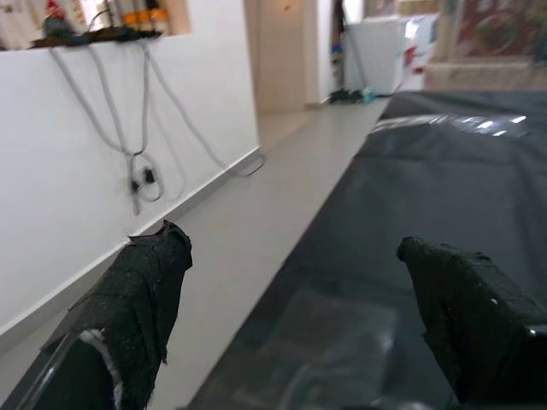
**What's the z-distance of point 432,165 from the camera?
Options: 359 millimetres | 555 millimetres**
359 millimetres

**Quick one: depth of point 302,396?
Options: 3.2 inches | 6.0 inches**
6.0 inches

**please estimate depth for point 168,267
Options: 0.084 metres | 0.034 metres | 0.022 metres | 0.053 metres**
0.084 metres

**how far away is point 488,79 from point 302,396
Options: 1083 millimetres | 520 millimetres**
1083 millimetres

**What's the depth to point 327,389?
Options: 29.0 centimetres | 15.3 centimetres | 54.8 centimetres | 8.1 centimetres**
15.3 centimetres

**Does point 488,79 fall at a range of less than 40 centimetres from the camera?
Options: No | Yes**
No

